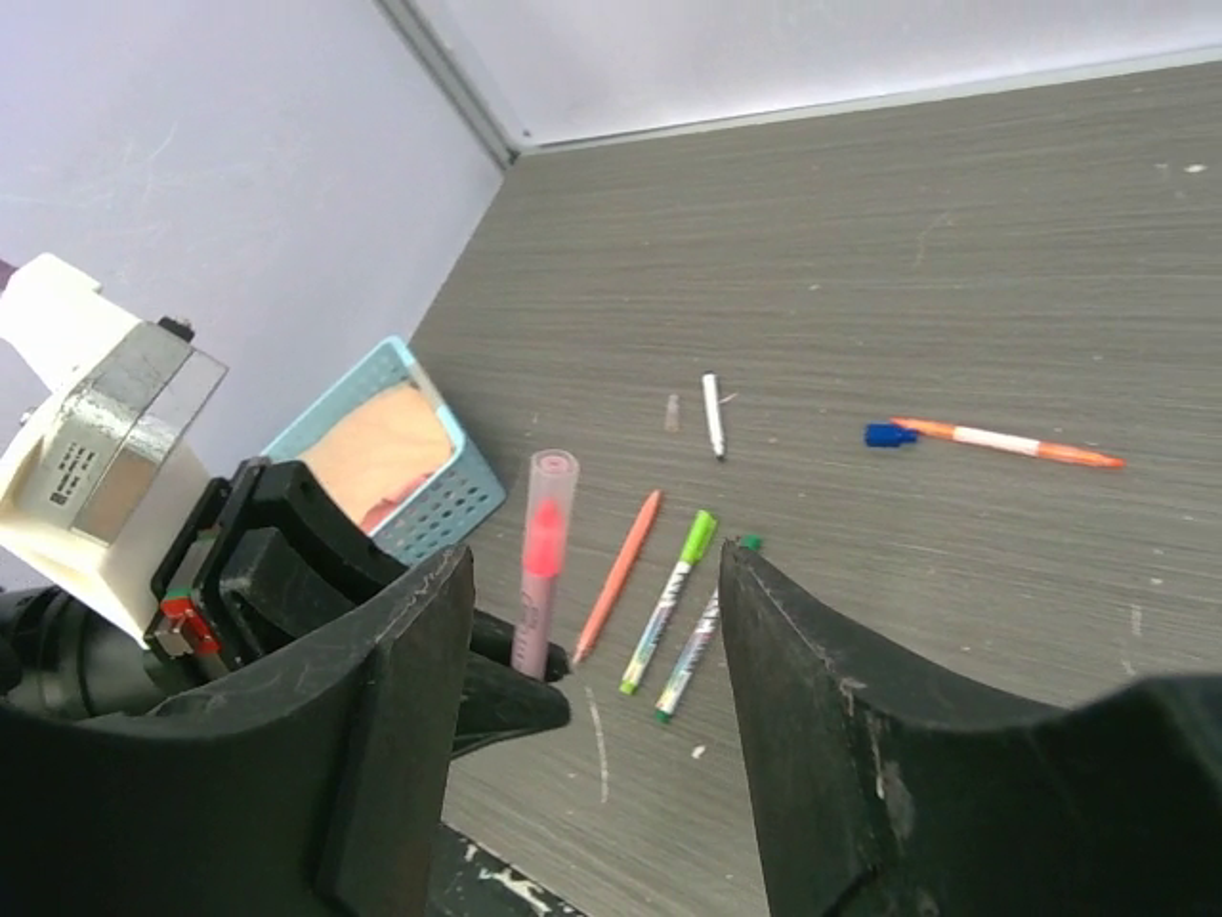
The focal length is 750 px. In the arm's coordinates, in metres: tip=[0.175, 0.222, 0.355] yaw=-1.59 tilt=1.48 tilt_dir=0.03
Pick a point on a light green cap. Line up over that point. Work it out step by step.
Light green cap: at (701, 533)
Spot straight below the gripper: (891, 821)
Gap right in the image ≈ -0.091 m
Gap up in the image ≈ 0.197 m
Image right, in the arm's axes = (cos(yaw), sin(yaw)) = (cos(-1.59), sin(-1.59)) = (-0.019, -1.000)
Image up, in the arm's axes = (-sin(yaw), cos(yaw)) = (1.000, -0.019)
Move = gap right × image right + gap up × image up = -0.091 × (-0.019, -1.000) + 0.197 × (1.000, -0.019) = (0.199, 0.087) m
Goal = tip + move = (0.175, 0.222) + (0.199, 0.087) = (0.374, 0.309) m
Length of the move = √(0.199² + 0.087²) = 0.217 m
Lined up to begin with (within 0.02 m)? 0.217 ≥ 0.02, so no
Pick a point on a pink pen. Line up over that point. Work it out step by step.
Pink pen: at (554, 469)
Spot straight below the gripper: (891, 821)
Gap right in the image ≈ -0.029 m
Gap up in the image ≈ 0.050 m
Image right, in the arm's axes = (cos(yaw), sin(yaw)) = (cos(-1.59), sin(-1.59)) = (-0.019, -1.000)
Image up, in the arm's axes = (-sin(yaw), cos(yaw)) = (1.000, -0.019)
Move = gap right × image right + gap up × image up = -0.029 × (-0.019, -1.000) + 0.050 × (1.000, -0.019) = (0.051, 0.028) m
Goal = tip + move = (0.175, 0.222) + (0.051, 0.028) = (0.226, 0.250) m
Length of the move = √(0.051² + 0.028²) = 0.058 m
Lined up to begin with (within 0.02 m)? 0.058 ≥ 0.02, so no
